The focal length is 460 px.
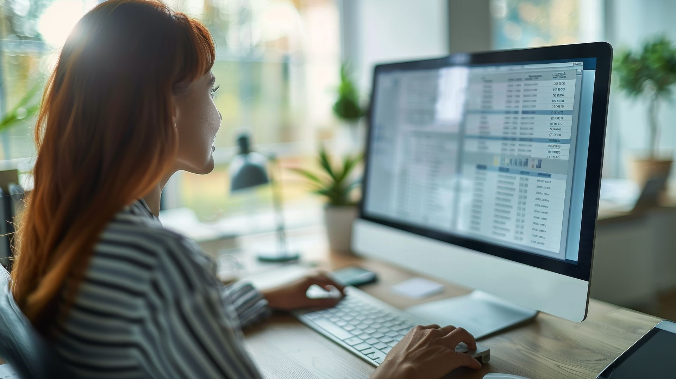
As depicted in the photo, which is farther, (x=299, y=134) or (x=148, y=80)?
(x=299, y=134)

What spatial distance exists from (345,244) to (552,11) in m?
1.47

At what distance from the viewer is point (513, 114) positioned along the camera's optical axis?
0.83 m

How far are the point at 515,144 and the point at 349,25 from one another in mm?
1660

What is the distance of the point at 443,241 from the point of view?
97 cm

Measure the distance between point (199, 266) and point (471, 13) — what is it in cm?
174

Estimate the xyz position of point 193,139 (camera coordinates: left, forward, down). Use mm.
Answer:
(229, 740, -80)

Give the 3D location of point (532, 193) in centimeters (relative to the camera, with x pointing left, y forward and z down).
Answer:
(-34, 80, 1)

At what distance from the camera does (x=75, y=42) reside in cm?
62

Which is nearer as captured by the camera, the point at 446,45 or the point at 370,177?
the point at 370,177

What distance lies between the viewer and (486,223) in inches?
34.7

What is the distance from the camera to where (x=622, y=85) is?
166 cm

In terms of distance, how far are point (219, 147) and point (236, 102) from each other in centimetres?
26

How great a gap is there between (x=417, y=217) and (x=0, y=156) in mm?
1432

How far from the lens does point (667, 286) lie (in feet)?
5.25

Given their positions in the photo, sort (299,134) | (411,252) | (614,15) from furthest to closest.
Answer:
(299,134)
(614,15)
(411,252)

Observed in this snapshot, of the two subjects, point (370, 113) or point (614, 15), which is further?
point (614, 15)

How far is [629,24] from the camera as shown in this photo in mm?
1759

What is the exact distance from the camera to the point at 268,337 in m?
0.87

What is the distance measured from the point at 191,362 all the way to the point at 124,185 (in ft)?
0.73

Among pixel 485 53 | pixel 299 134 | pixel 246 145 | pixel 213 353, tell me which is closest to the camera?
pixel 213 353

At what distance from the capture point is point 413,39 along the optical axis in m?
1.97

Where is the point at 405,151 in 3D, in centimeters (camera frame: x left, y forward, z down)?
(-16, 108, -9)
